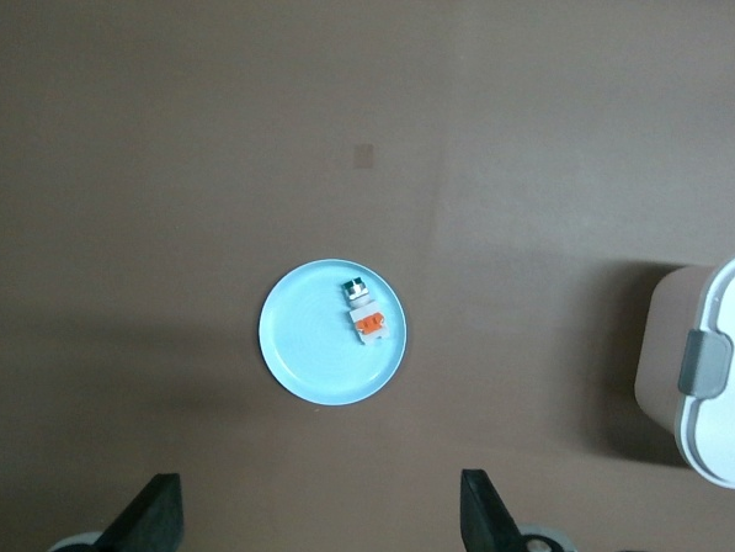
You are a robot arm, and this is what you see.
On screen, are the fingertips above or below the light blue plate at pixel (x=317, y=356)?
Below
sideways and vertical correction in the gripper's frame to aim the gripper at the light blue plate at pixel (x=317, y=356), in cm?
Left 4.0 cm, then down 4.8 cm
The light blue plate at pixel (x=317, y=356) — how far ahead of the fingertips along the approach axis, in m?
0.446 m
